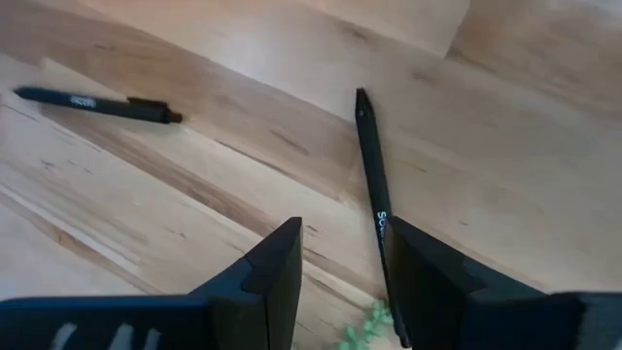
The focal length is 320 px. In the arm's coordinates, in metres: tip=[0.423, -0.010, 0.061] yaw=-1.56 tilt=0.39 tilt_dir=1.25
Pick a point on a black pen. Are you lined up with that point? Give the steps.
Black pen: at (374, 194)
Where the gripper would land: (378, 187)
Error right in the image ≈ -0.002 m
Error up in the image ≈ -0.004 m
Image right, in the arm's axes = (cos(yaw), sin(yaw)) = (cos(-1.56), sin(-1.56)) = (0.011, -1.000)
Image up, in the arm's axes = (-sin(yaw), cos(yaw)) = (1.000, 0.011)
Move = error right × image right + error up × image up = -0.002 × (0.011, -1.000) + (-0.004) × (1.000, 0.011) = (-0.004, 0.002) m
New position = tip + move = (0.423, -0.010) + (-0.004, 0.002) = (0.419, -0.008) m
Length of the move = √((-0.004)² + 0.002²) = 0.004 m
Lined up (within 0.02 m)? 0.004 < 0.02, so yes
